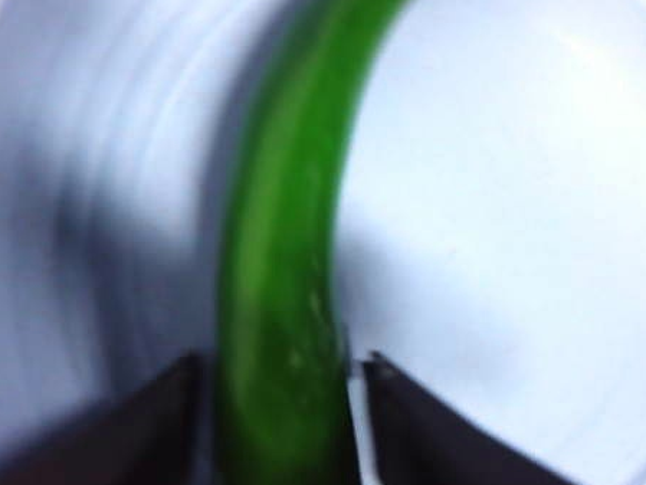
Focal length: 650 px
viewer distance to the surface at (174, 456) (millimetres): 110
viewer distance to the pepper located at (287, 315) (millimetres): 121
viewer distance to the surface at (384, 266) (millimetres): 189
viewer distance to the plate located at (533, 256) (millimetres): 196
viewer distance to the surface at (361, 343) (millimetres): 188
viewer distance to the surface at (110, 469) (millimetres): 84
